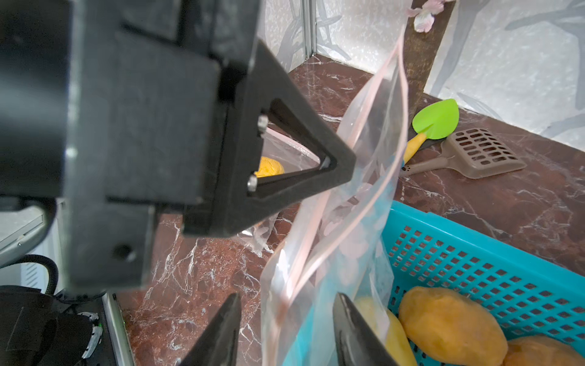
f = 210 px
1. Is the brown scoop inside 0.2 metres of the manipulator's finger tips? Yes or no?
No.
2. What vertical offset, in the gripper frame, lies between the lumpy orange oval potato seen at (452, 328) and the gripper's approach axis in meters?
down 0.121
3. Where is the lumpy orange oval potato seen at (452, 328) left-right relative to the gripper fingers, and how far in meters?
right 0.163
